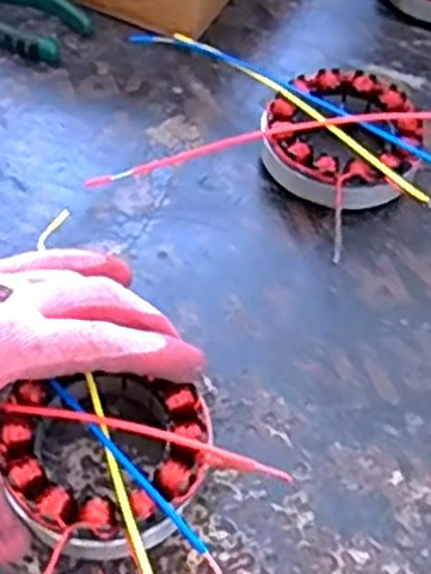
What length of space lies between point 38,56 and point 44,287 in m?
0.22

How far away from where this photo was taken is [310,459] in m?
0.38

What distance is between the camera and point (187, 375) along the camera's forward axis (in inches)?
14.00

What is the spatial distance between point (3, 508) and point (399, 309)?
211 mm

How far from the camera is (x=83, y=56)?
1.696ft

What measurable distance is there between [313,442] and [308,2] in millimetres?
321

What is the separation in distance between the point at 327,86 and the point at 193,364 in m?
0.21

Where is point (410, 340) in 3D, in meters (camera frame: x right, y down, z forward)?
(0.093, 0.025, 0.420)

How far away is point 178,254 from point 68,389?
10.6 centimetres

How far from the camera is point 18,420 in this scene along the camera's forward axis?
354 mm

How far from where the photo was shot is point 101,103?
49.9 centimetres

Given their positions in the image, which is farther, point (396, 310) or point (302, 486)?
point (396, 310)

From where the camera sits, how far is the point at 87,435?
0.38 metres

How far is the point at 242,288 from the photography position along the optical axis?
0.43 meters

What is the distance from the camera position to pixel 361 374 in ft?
1.34

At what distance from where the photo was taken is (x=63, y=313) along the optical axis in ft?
1.12

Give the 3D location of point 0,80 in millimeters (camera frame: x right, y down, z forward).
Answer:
(-132, -127, 506)

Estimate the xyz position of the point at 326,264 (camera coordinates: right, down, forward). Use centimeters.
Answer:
(5.7, -1.2, 44.1)
